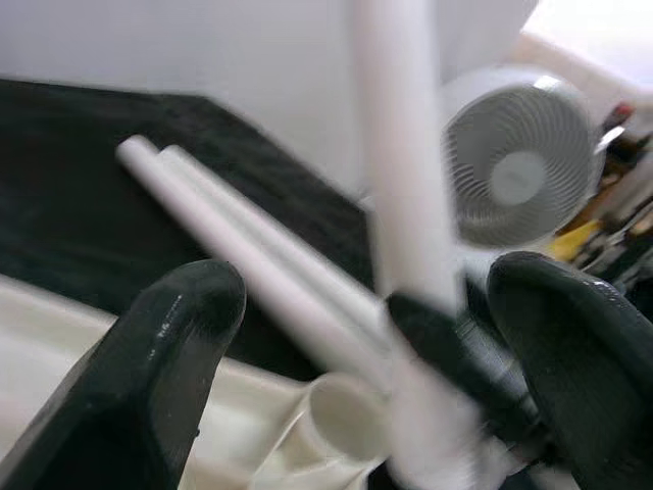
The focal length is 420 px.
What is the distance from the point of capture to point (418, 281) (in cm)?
16.4

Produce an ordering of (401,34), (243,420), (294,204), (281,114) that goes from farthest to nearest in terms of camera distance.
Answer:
(281,114), (294,204), (243,420), (401,34)

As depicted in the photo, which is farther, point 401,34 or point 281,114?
point 281,114

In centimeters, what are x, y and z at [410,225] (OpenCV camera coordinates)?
(3.1, -0.6, 16.4)

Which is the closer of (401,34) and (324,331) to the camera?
(401,34)

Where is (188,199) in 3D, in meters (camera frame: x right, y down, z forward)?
(-0.130, -0.037, 0.370)

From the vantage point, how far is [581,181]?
58.6 centimetres

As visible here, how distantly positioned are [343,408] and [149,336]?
20.8 centimetres

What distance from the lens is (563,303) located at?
0.07 meters

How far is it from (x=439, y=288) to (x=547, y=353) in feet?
0.27

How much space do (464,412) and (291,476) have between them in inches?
4.19

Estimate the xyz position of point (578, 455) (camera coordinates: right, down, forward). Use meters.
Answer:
(0.043, 0.037, 0.071)

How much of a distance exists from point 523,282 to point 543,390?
0.02 metres

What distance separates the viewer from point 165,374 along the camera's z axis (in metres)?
0.06

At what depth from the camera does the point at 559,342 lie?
3.02 inches

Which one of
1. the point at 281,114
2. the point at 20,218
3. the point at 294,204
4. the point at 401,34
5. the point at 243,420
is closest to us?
the point at 401,34

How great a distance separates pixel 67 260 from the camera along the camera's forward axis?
0.29 metres

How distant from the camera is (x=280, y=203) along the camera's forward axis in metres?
0.49

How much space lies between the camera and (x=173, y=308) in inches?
2.73

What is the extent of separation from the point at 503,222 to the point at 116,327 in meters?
0.68

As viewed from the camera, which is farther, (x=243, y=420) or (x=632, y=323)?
(x=243, y=420)

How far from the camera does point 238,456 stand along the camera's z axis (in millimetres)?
210

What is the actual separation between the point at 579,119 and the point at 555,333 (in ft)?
1.94
